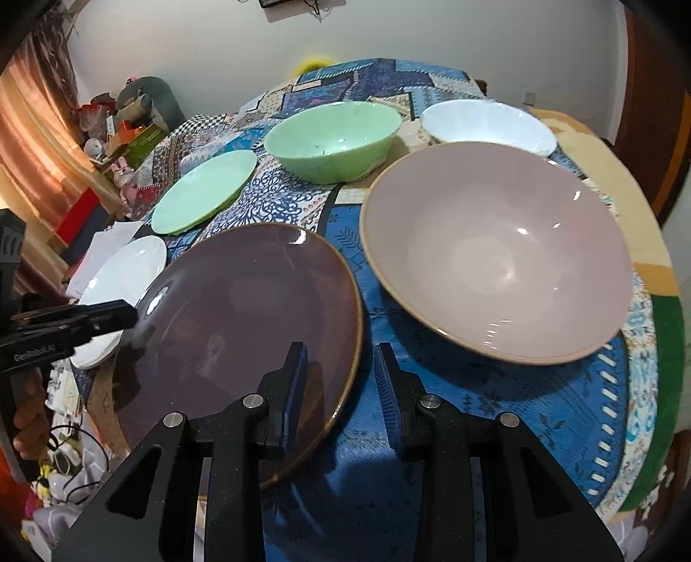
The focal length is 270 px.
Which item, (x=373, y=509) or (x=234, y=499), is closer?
(x=234, y=499)

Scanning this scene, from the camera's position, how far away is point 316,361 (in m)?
0.124

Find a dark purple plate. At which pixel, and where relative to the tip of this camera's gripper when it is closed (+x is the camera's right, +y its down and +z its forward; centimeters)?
(241,311), offset (-6.3, -2.1, 3.4)

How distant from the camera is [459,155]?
6.06 inches

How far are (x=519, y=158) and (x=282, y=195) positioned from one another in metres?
0.204

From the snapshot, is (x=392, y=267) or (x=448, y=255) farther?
(x=448, y=255)

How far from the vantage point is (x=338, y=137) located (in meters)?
0.289

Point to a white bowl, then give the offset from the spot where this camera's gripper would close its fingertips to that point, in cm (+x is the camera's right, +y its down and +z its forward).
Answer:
[488,126], offset (17.1, -22.1, 9.9)

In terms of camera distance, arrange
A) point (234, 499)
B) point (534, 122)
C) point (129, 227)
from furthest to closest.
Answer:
1. point (129, 227)
2. point (534, 122)
3. point (234, 499)

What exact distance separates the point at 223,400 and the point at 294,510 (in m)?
0.070

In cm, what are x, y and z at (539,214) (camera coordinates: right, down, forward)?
(13.4, -4.8, 13.6)

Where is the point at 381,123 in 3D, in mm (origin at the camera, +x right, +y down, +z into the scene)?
(47, -178, 249)

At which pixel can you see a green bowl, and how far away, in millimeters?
(332, 138), 291 millimeters

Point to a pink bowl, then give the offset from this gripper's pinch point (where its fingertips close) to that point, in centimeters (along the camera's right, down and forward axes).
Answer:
[496,251], offset (10.3, -6.0, 2.2)

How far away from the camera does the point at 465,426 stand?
0.066m

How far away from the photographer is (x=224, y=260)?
0.187 metres

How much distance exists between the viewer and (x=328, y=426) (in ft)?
0.328

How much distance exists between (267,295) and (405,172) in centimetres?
11.7

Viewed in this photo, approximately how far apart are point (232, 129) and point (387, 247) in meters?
0.729

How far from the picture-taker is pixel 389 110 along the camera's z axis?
241mm

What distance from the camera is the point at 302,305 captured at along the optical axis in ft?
0.488
